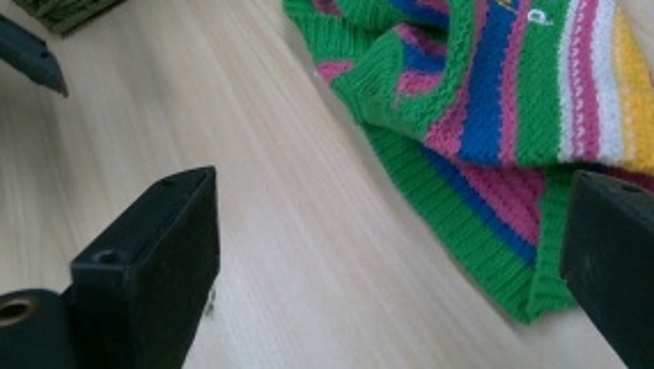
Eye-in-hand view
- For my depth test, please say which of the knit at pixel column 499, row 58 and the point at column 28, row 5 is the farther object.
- I'd go with the point at column 28, row 5.
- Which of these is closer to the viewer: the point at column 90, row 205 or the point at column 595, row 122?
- The point at column 595, row 122, it seems.
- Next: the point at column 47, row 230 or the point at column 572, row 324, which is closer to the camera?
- The point at column 572, row 324 is the nearer one.
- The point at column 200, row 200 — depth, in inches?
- The camera is 3.5 in from the point at column 200, row 200.
